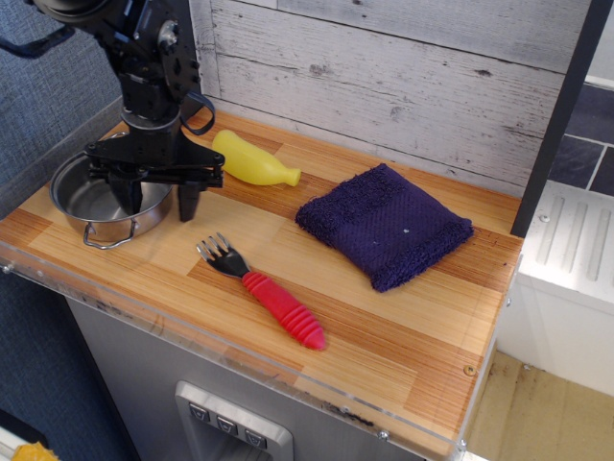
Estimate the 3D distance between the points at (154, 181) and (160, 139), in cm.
5.3
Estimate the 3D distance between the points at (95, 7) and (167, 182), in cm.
19.9
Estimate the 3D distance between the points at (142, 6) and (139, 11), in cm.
0.3
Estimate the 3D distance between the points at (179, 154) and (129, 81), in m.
0.08
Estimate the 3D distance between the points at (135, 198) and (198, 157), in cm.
7.5
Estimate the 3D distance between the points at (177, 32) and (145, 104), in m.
0.06
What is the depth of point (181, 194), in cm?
45.6
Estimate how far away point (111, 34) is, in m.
0.31
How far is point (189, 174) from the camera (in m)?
0.45
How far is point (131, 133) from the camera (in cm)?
40.9
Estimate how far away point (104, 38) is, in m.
0.33
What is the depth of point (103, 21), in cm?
28.0
